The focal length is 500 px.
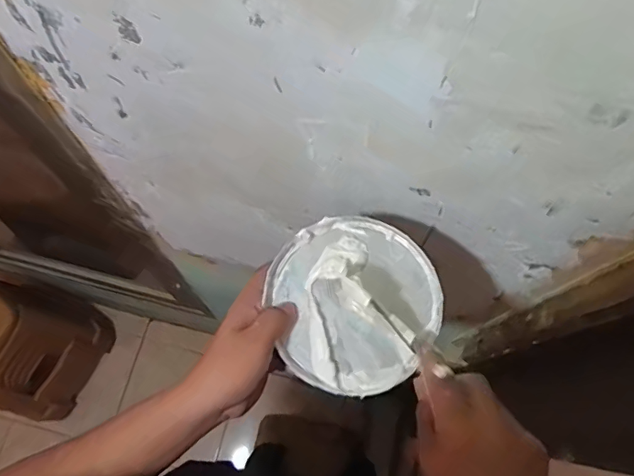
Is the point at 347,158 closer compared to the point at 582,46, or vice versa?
the point at 582,46

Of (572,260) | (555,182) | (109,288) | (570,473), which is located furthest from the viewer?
(109,288)

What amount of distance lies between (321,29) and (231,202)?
0.536 metres

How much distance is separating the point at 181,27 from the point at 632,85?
28.3cm

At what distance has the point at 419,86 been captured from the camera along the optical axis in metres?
0.338

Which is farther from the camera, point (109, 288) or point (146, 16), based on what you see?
point (109, 288)

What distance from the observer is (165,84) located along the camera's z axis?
0.406m

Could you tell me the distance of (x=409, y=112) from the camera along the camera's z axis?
0.367 metres

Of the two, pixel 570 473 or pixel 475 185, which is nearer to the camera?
pixel 475 185

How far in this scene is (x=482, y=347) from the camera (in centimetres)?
83.5

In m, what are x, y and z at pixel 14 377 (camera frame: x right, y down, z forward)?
(-0.886, 0.408, 1.430)

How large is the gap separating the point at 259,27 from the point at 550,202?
10.94 inches

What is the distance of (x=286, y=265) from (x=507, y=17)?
272 mm

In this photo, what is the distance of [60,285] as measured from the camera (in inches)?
61.10

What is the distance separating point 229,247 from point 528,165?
0.593 meters

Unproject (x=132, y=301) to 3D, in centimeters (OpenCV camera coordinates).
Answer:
(-58.8, 20.2, 157.4)

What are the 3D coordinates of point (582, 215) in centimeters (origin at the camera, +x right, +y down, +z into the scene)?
(22.8, -1.9, 44.6)

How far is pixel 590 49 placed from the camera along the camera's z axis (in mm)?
276

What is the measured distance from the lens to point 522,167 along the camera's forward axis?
1.295ft

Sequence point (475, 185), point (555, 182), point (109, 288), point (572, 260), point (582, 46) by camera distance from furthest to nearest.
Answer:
point (109, 288) → point (572, 260) → point (475, 185) → point (555, 182) → point (582, 46)

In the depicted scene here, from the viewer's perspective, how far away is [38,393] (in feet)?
5.104

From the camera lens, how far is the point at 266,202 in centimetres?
58.3

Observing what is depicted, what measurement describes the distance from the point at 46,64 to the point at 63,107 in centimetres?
6.9
